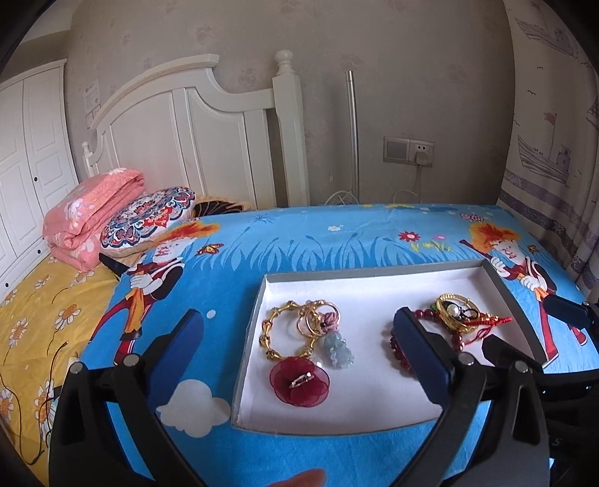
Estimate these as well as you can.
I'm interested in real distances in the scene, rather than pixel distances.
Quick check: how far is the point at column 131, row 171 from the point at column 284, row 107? approximately 79.1 centimetres
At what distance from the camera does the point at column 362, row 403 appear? approximately 15.2 centimetres
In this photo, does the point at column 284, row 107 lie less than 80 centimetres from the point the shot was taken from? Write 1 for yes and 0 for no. 1
